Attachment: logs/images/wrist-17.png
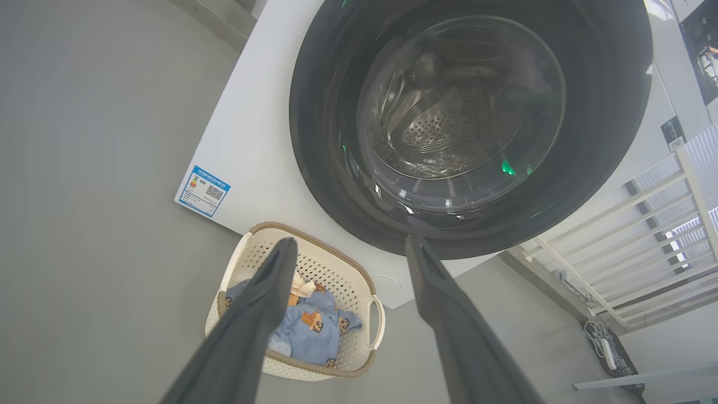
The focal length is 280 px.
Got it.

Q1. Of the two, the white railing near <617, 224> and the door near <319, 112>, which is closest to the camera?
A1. the door

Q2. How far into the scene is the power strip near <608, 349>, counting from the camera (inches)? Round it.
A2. 74 inches

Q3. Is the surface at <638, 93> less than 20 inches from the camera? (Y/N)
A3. Y

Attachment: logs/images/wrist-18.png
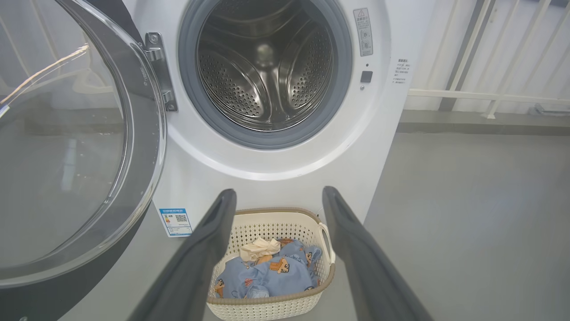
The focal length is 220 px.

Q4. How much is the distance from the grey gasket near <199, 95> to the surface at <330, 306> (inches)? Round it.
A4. 21 inches

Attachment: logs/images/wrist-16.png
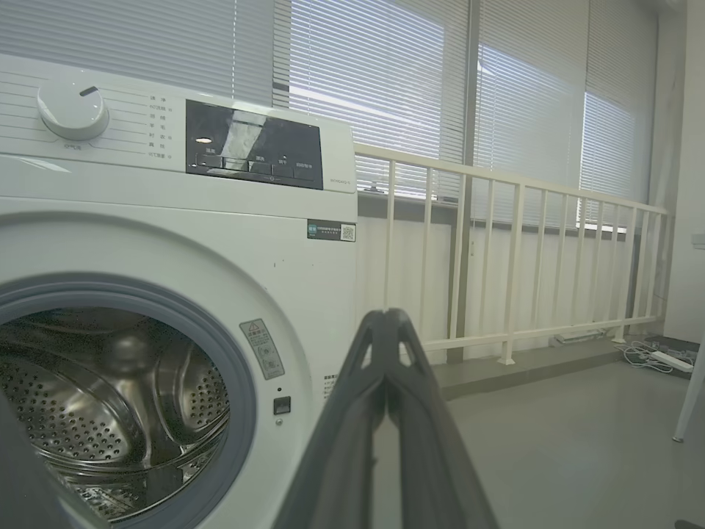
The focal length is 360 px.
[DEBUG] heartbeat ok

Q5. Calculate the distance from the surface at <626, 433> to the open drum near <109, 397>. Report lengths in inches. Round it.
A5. 60 inches

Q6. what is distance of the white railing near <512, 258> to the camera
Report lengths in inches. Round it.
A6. 65 inches

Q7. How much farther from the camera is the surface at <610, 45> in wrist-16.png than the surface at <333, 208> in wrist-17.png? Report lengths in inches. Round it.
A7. 57 inches

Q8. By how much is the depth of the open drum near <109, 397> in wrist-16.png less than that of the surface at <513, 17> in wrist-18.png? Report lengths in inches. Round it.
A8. 18 inches

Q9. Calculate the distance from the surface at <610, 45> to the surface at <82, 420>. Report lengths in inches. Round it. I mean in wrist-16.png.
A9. 110 inches

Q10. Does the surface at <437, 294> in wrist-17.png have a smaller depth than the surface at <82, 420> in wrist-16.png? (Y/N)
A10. Y

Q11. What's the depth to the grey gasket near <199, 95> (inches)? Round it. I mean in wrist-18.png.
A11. 17 inches

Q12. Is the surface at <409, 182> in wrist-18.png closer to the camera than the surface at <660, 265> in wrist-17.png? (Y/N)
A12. Y

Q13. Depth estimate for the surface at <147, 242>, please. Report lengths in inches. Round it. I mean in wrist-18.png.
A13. 24 inches

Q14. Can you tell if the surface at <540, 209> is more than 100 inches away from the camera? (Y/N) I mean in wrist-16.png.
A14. N

